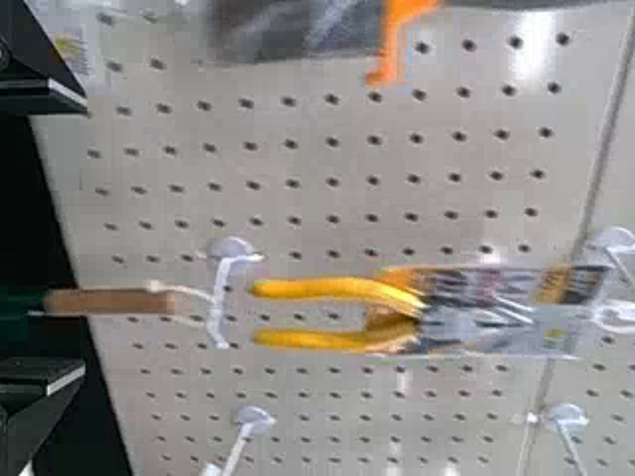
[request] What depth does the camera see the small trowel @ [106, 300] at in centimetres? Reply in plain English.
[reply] I'd estimate 26.8 cm.
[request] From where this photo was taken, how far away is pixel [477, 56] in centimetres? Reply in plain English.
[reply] Its depth is about 28.6 cm.
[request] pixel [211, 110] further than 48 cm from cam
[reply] Nope
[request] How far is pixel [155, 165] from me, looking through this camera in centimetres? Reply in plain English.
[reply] Estimated at 30.8 cm.
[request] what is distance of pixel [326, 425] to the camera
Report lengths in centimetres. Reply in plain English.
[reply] Looks like 41.8 cm.
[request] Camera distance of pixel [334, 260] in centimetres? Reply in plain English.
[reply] 34.4 cm.
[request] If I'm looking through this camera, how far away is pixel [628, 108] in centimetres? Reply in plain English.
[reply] 30.2 cm.
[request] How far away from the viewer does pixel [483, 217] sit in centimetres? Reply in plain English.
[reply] Somewhere near 33.2 cm.
